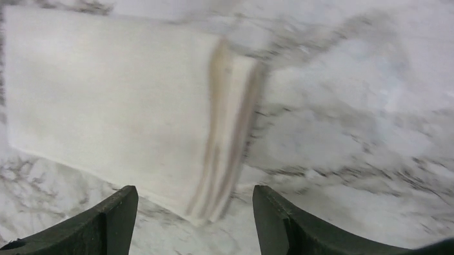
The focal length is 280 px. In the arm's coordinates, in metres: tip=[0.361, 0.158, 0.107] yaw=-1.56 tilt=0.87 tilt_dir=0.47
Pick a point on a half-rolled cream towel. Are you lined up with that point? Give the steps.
Half-rolled cream towel: at (131, 90)
Where the gripper would land, going straight down: (250, 166)
Error right in the image ≈ -0.109 m
Error up in the image ≈ 0.065 m
Image right, in the arm's axes = (cos(yaw), sin(yaw)) = (cos(-1.56), sin(-1.56)) = (0.011, -1.000)
Image up, in the arm's axes = (-sin(yaw), cos(yaw)) = (1.000, 0.011)
Move = error right × image right + error up × image up = -0.109 × (0.011, -1.000) + 0.065 × (1.000, 0.011) = (0.064, 0.110) m
Goal = tip + move = (0.361, 0.158) + (0.064, 0.110) = (0.425, 0.268) m
Length of the move = √(0.064² + 0.110²) = 0.127 m
Lined up (within 0.02 m)? 0.127 ≥ 0.02, so no
